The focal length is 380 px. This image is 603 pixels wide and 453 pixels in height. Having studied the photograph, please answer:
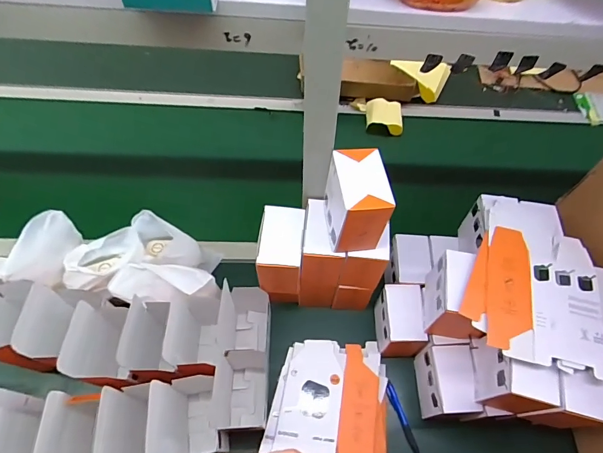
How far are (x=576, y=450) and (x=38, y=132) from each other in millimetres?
1315

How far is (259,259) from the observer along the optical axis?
557 millimetres

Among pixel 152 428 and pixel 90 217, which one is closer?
pixel 152 428

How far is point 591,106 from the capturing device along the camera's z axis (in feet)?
3.293

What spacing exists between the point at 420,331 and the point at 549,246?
23.1 centimetres

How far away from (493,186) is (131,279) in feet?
2.499

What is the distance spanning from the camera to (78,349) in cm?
54.6

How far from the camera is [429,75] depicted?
102.5cm

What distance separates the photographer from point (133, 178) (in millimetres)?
1142

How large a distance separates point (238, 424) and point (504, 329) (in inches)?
17.12

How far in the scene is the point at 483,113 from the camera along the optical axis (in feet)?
3.292

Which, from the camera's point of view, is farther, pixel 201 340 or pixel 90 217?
pixel 90 217

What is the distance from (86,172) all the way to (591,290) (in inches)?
45.01

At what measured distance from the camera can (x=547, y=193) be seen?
726 millimetres

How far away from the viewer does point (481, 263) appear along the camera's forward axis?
52.5cm

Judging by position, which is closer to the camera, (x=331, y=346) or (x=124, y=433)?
(x=124, y=433)

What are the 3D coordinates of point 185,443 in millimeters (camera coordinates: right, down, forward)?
(-176, 333, 607)

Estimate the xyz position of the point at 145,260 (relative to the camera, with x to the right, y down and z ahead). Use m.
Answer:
(-0.252, 0.055, 0.650)

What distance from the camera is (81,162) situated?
3.454ft

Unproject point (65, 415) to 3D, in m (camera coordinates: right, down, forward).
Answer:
(-0.310, 0.251, 0.536)

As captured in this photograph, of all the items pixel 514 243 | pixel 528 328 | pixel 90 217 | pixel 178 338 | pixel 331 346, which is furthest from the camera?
pixel 90 217

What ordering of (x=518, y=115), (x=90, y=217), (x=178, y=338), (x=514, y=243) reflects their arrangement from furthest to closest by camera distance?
(x=90, y=217), (x=518, y=115), (x=178, y=338), (x=514, y=243)

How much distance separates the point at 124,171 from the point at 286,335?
0.708 m
